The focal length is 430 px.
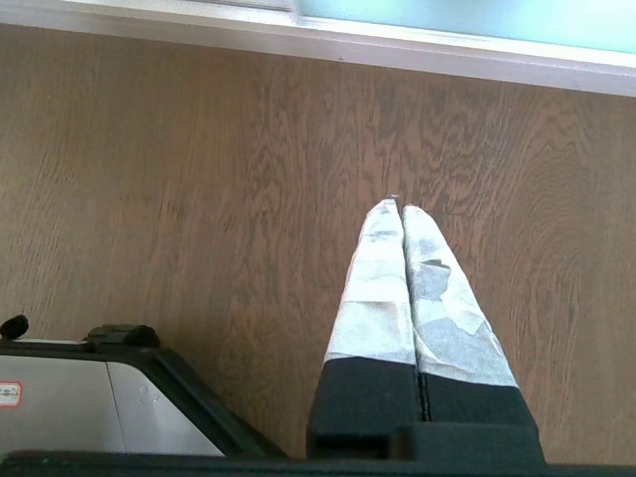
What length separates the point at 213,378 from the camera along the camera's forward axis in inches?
26.30

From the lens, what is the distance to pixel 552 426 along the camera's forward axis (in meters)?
0.61

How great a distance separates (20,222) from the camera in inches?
28.64

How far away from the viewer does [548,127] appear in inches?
25.46

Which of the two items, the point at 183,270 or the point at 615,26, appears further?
the point at 183,270

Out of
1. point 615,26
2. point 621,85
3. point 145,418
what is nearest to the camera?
point 145,418

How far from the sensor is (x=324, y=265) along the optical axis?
0.67 metres

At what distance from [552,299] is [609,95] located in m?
0.34

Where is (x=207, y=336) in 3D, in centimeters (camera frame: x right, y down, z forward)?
(-16.9, 15.2, 67.7)

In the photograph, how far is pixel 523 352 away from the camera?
622mm

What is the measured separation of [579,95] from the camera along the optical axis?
64.5 centimetres

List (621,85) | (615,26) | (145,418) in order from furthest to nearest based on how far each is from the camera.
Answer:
(621,85) > (615,26) > (145,418)

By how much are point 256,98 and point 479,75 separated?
362mm

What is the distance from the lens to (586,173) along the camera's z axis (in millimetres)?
634

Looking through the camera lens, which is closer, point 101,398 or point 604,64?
point 101,398

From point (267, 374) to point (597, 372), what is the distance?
0.51 metres

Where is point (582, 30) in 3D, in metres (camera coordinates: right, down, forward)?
(0.354, -0.279, 0.537)

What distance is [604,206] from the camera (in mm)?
627

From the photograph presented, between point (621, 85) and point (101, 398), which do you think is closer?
point (101, 398)

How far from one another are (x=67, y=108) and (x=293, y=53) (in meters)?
0.38

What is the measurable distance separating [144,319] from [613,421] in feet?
2.42

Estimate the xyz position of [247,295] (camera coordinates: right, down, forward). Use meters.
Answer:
(-0.108, 0.088, 0.675)

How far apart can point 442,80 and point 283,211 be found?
33.2 cm
